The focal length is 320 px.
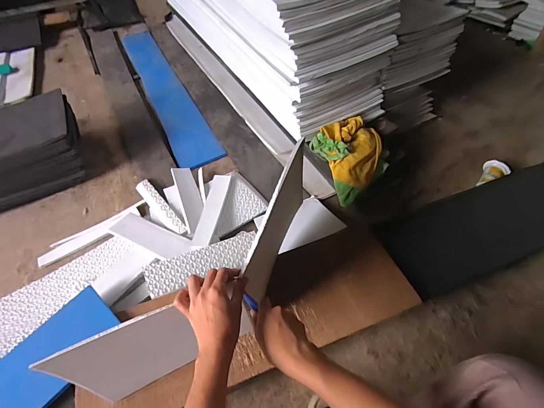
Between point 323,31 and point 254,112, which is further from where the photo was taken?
point 254,112

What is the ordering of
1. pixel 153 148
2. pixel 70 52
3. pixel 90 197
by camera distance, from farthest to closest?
pixel 70 52, pixel 153 148, pixel 90 197

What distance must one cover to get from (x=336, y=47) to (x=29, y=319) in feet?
3.165

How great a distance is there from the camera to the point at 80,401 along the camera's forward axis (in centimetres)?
58.8

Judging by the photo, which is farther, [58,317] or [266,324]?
[58,317]

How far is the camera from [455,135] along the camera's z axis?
1.098m

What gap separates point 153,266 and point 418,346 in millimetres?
618

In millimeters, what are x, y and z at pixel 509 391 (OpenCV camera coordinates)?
(239, 189, 319)

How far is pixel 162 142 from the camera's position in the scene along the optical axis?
113.0cm

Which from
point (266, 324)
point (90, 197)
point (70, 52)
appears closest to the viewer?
point (266, 324)

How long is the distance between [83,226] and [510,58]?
189.5 centimetres

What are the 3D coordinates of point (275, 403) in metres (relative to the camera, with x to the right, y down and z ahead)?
(0.008, 0.402, 0.640)

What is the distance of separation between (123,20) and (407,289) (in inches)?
81.49

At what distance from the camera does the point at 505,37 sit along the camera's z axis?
1.490 metres

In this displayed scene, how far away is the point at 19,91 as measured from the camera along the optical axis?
138.6 cm

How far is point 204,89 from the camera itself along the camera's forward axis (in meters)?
1.339

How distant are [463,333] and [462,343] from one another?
2.2cm

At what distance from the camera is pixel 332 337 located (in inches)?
24.81

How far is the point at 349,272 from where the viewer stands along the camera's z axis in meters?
0.704

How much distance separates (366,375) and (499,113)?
1.050m

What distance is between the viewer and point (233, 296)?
447 millimetres

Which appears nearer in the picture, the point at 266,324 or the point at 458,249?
the point at 266,324

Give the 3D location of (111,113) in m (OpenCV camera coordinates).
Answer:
(-0.654, -0.369, 1.292)
